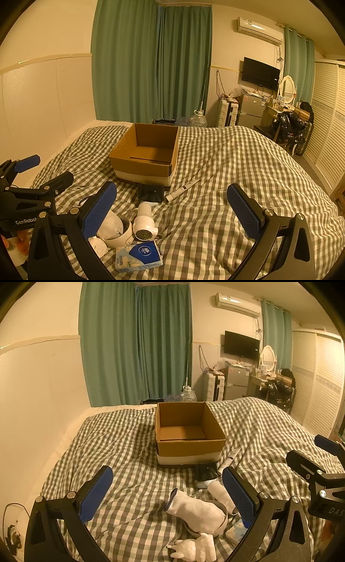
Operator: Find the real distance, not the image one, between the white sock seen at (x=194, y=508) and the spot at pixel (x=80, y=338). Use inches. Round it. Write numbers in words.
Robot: Forty-three inches.
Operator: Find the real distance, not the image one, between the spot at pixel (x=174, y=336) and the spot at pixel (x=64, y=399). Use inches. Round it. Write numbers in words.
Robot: Eighty-four inches.
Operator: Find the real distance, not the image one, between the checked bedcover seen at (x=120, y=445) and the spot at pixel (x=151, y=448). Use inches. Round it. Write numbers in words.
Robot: Four inches.
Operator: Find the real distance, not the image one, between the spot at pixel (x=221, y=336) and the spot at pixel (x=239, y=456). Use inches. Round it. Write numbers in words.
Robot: Ninety-three inches.
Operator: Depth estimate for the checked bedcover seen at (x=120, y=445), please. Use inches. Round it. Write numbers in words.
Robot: Seventeen inches.
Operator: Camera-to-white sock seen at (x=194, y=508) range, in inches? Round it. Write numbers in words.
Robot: Seven inches.
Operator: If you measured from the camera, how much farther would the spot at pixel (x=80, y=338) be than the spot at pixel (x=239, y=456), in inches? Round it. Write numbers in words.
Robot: Nine inches.
